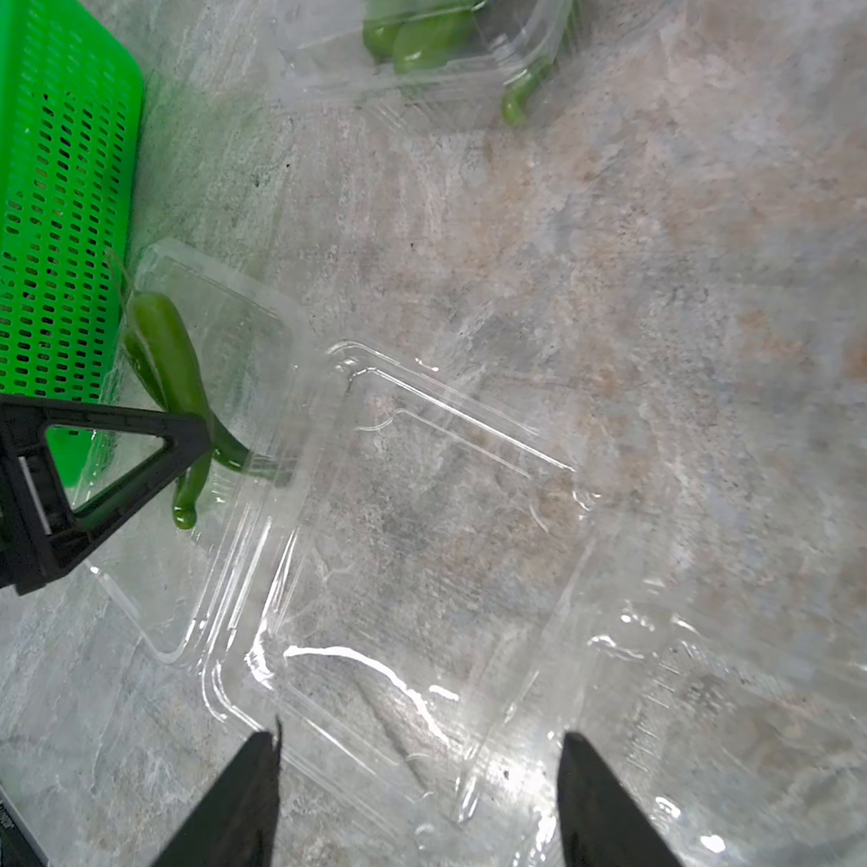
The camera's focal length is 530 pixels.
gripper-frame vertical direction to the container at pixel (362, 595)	down
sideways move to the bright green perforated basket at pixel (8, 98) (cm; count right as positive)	-24.2
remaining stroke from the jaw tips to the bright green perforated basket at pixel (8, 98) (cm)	29.2
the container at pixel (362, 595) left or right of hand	left
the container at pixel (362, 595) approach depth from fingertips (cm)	14.2
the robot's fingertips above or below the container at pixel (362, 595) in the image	below
